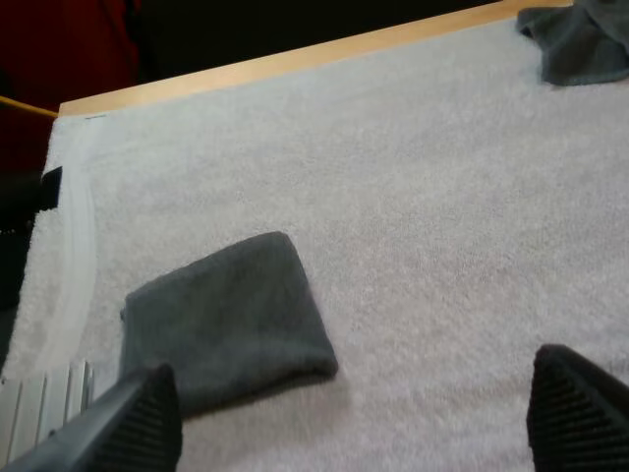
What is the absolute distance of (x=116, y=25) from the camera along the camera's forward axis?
3.874 feet

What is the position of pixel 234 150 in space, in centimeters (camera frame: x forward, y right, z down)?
(64.7, -10.1, -10.4)

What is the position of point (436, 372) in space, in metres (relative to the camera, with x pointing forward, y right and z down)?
(0.431, 0.078, 0.090)

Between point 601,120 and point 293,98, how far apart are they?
0.332m

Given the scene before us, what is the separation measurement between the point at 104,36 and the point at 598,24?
88.2 cm

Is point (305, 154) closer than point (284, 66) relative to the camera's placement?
Yes

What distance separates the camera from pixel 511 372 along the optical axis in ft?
1.389

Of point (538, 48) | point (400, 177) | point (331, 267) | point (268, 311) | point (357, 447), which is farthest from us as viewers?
point (538, 48)

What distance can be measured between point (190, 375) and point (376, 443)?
142 millimetres

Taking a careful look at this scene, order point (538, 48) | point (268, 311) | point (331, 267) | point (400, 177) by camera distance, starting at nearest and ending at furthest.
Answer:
point (268, 311) < point (331, 267) < point (400, 177) < point (538, 48)

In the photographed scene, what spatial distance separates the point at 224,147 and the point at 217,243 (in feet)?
0.477

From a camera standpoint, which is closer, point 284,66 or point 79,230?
point 79,230

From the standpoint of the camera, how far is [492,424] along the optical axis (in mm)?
399

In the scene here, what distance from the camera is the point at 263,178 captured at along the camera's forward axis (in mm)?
609

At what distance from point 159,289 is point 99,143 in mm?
279

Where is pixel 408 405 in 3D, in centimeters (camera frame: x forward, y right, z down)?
(41.7, 5.6, 11.0)

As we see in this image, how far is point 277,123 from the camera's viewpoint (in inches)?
26.46

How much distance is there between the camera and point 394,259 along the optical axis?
51.1 centimetres

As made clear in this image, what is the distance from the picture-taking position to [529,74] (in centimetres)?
67.0

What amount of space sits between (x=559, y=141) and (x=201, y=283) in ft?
1.201

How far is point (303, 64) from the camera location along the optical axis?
0.755 m

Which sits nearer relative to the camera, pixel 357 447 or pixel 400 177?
pixel 357 447

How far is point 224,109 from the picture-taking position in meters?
0.705
